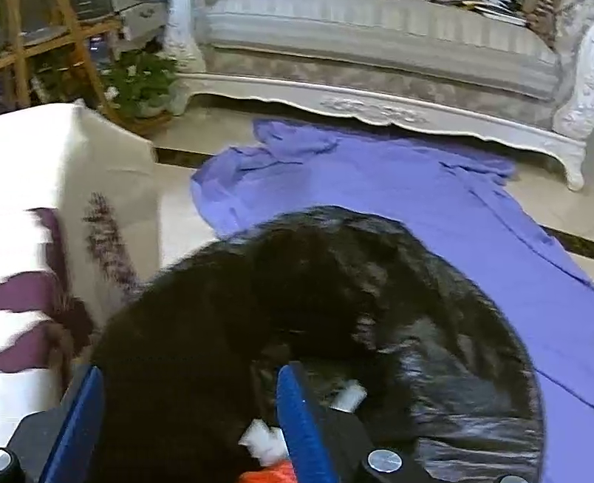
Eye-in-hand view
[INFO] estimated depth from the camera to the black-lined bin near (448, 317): 12 inches
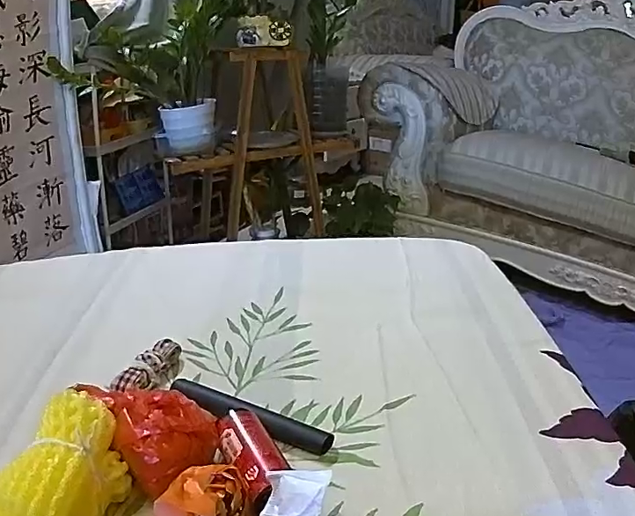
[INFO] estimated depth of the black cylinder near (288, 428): 10 inches
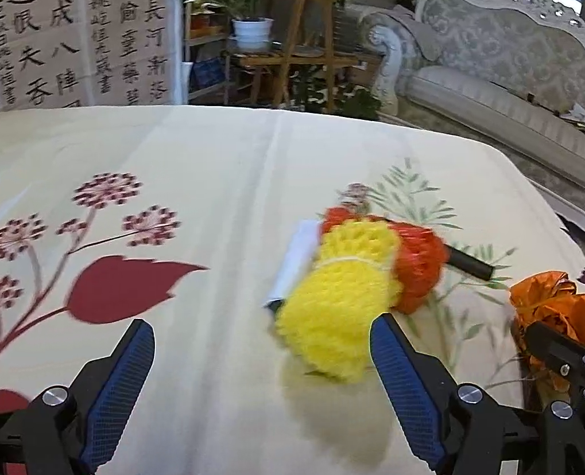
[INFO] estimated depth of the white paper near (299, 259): 8 inches
